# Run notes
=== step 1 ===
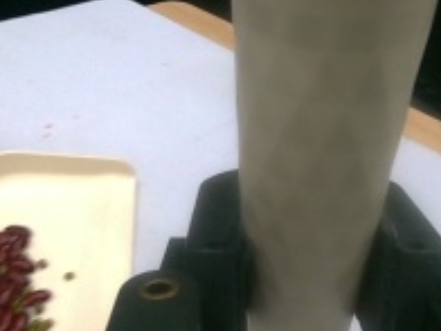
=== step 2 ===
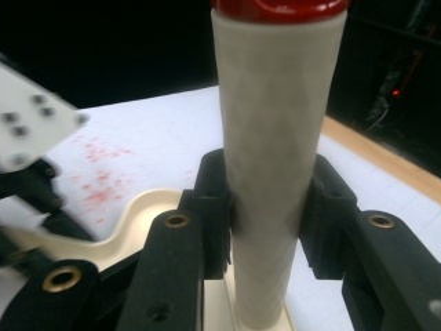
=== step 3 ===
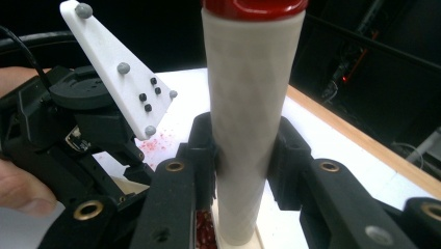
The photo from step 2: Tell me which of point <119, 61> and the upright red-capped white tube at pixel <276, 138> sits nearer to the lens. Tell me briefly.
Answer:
The upright red-capped white tube at pixel <276, 138> is the nearer one.
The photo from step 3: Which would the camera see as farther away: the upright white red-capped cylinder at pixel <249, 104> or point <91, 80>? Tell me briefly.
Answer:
Point <91, 80> is further away.
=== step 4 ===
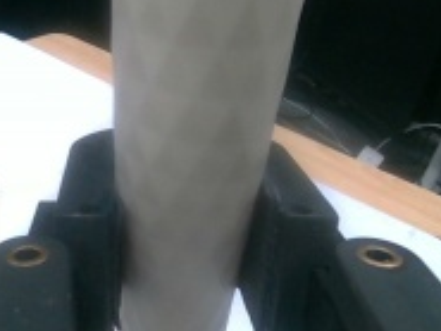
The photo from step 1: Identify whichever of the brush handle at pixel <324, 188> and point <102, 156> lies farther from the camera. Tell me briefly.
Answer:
Point <102, 156> is the farther one.
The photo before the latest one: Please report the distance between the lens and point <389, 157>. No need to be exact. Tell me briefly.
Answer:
Its depth is about 43 cm.
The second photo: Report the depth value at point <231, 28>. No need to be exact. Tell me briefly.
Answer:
6 cm, roughly.
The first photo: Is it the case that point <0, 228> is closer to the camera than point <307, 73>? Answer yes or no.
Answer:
No
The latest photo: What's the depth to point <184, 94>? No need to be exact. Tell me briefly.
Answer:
Its depth is about 7 cm.
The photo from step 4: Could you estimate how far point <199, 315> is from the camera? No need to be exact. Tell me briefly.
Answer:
That's 10 cm.
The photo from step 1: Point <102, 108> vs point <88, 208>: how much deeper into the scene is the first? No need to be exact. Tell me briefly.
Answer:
9 cm, approximately.
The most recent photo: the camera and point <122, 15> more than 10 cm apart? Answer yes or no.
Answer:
No
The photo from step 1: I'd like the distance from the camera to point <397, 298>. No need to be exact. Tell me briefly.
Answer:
I'd say 8 cm.
